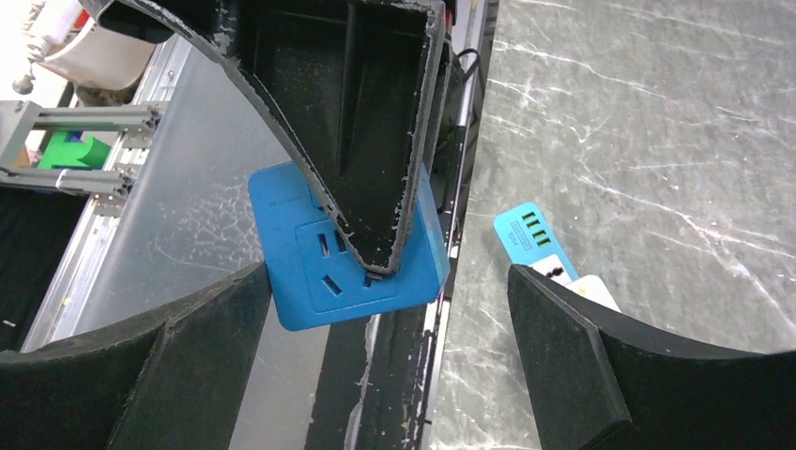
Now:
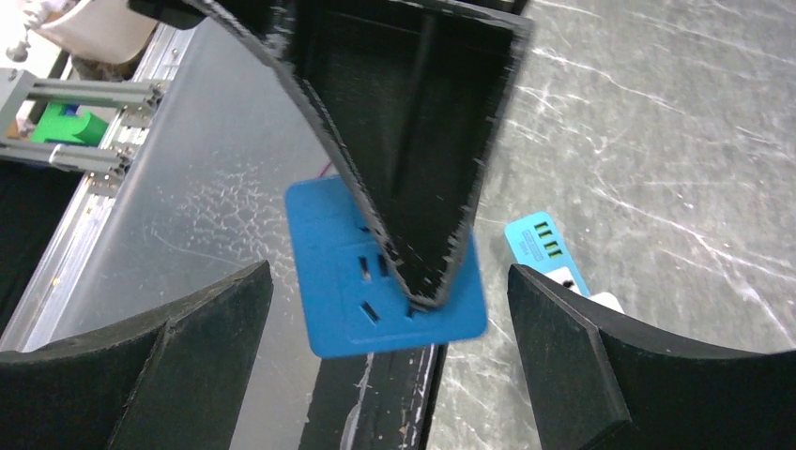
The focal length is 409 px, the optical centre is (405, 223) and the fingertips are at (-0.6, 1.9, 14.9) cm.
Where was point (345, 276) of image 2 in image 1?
[307, 253]
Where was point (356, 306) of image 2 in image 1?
[318, 280]
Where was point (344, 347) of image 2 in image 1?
[310, 319]
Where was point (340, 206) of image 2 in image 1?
[298, 189]
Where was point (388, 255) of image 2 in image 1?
[341, 229]
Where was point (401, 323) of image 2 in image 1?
[360, 293]
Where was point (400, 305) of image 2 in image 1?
[358, 276]
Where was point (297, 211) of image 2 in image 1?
[259, 196]
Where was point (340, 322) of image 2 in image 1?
[305, 296]
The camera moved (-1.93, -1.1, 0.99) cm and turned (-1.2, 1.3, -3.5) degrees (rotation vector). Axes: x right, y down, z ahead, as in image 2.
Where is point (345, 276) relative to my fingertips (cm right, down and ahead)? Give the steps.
Match in image 1: (307, 253)
Lens distortion: small
Corrected for the turn = (307, 253) rotated by (1.2, -1.3, 3.5) degrees = (296, 238)
Parallax in x = 296 − 345 = -49 px
Pixels from centre = 296 − 405 = -109 px
Depth = (focal length × move right − pixels from centre × move ahead) ÷ parallax = (409 × (-1.93) − (-109) × 0.99) ÷ (-49) = (-789.37 − (-107.91)) ÷ (-49) = -681.46 ÷ (-49) = 13.9 cm
Right of the camera = (x − centre x) × depth ÷ focal length = (345 − 405) × 13.9 ÷ 409 = -2.0 cm
Down from the camera = (y − centre y) × depth ÷ focal length = (276 − 223) × 13.9 ÷ 409 = 1.8 cm
Offset = (right, down, depth) − fingertips = (-2.0, 1.8, 13.9) − (-0.6, 1.9, 14.9) = (-1.4, -0.1, -1.0) cm
Between the fingers? yes
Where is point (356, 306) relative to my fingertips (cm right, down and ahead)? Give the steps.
Match in image 1: (318, 280)
Lens distortion: small
Corrected for the turn = (318, 280) rotated by (1.2, -1.3, 3.5) degrees = (305, 266)
Parallax in x = 305 − 356 = -51 px
Pixels from centre = 305 − 405 = -100 px
Depth = (focal length × move right − pixels from centre × move ahead) ÷ parallax = (409 × (-1.93) − (-100) × 0.99) ÷ (-51) = (-789.37 − (-99)) ÷ (-51) = -690.37 ÷ (-51) = 13.5 cm
Right of the camera = (x − centre x) × depth ÷ focal length = (356 − 405) × 13.5 ÷ 409 = -1.6 cm
Down from the camera = (y − centre y) × depth ÷ focal length = (306 − 223) × 13.5 ÷ 409 = 2.7 cm
Offset = (right, down, depth) − fingertips = (-1.6, 2.7, 13.5) − (-0.6, 1.9, 14.9) = (-1.0, 0.8, -1.4) cm
Between the fingers? yes
